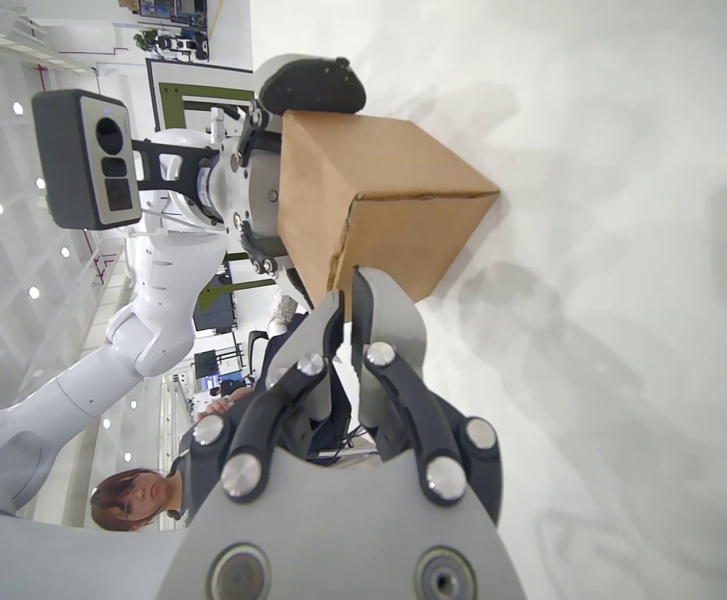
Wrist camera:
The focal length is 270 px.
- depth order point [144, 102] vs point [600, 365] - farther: point [144, 102]
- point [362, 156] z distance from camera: 11.8cm
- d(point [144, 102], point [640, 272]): 726.6cm
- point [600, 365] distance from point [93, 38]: 747.7cm
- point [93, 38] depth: 407.3cm
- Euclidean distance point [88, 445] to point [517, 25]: 642.1cm
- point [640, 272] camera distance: 8.5cm
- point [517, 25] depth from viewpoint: 10.1cm
